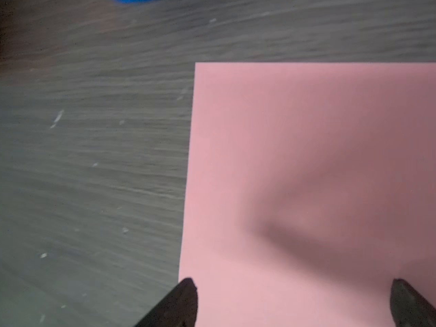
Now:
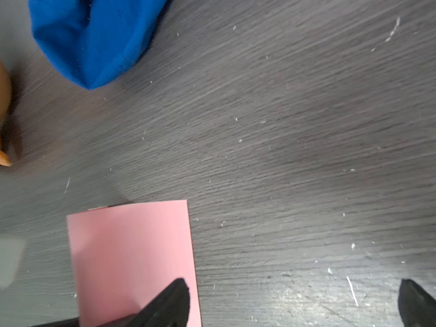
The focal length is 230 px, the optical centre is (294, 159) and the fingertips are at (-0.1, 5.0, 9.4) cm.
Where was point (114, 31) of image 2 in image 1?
out of view
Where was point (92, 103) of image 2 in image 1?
[113, 20]
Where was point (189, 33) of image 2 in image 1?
out of view
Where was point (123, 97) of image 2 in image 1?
[162, 28]
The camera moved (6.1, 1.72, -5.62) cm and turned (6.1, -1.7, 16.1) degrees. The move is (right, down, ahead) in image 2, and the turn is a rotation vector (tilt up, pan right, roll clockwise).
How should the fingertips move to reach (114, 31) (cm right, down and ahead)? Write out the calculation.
Same point in image 1: out of view, so can't triangulate
Estimated depth ≈ 17.0 cm
Right of the camera ≈ -13.4 cm
Down from the camera ≈ -8.9 cm
Offset = (right, down, depth) − fingertips = (-13.4, -8.9, 17.0) − (-0.1, 5.0, 9.4) = (-13.3, -13.9, 7.6) cm
Would closing now pinch that exact spot? no
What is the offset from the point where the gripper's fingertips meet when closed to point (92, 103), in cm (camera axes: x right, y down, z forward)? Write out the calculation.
Same point in image 1: (113, 20)
Lens distortion: small, but non-square pixels can throw off triangulation
Estimated depth ≈ 22.4 cm
Right of the camera ≈ -19.8 cm
Down from the camera ≈ -5.2 cm
Offset = (right, down, depth) − fingertips = (-19.8, -5.2, 22.4) − (-0.1, 5.0, 9.4) = (-19.7, -10.2, 13.0) cm
Would closing now pinch that exact spot? no
